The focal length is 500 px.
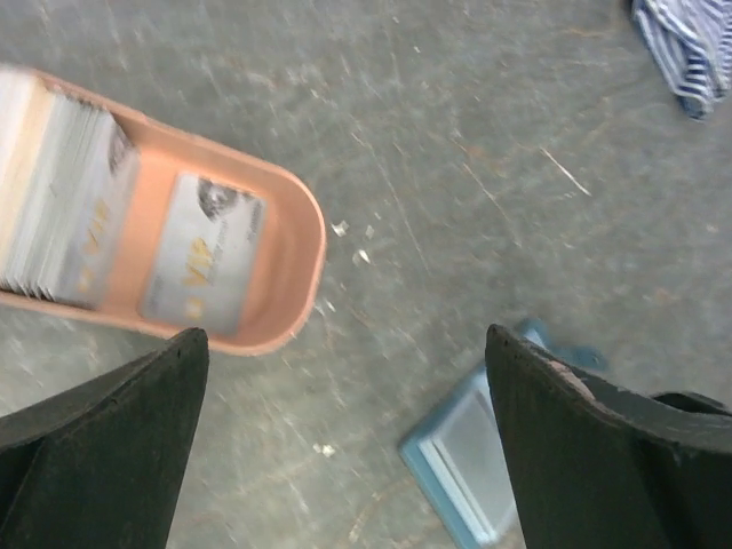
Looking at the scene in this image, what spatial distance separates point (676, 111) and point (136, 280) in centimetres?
55.5

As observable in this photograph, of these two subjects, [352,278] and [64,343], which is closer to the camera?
[64,343]

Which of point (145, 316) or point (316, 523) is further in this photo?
point (316, 523)

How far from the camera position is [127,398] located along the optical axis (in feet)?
0.30

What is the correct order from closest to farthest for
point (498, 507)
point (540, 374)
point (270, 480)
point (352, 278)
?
point (540, 374) → point (270, 480) → point (352, 278) → point (498, 507)

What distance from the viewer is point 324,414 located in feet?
1.03

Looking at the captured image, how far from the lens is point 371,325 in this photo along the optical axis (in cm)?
33.7

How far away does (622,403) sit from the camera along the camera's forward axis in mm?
88

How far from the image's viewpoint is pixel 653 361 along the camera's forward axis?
0.48 metres

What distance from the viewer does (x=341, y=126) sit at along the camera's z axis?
336 millimetres

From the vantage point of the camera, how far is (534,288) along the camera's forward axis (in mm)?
412

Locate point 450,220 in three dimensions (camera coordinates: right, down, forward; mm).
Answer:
(63, -41, 375)

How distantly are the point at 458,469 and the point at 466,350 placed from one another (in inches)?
3.33

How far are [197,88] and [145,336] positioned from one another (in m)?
0.15

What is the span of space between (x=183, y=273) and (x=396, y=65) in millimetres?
215

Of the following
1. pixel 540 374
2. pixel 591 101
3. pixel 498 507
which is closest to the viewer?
pixel 540 374

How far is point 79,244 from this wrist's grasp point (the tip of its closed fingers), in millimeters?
145

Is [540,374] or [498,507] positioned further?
[498,507]

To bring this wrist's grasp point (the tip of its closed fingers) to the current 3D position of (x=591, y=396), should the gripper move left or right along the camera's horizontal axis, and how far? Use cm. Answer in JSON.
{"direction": "right", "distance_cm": 4.8}

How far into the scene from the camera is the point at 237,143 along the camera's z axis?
301mm

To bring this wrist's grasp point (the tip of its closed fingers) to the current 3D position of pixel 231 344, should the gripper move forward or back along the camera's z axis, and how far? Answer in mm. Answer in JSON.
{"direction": "forward", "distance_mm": 108}

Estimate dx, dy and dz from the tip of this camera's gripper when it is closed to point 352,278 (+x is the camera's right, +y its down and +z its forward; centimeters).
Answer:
(-0.3, -1.6, 18.3)

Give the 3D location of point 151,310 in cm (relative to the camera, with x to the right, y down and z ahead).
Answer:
(-11.7, 2.0, 26.6)

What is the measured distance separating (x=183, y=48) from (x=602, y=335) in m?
0.41

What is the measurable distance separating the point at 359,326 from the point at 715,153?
1.602 ft

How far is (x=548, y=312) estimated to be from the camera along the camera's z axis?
418mm

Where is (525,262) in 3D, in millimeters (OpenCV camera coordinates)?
(130, -10, 409)
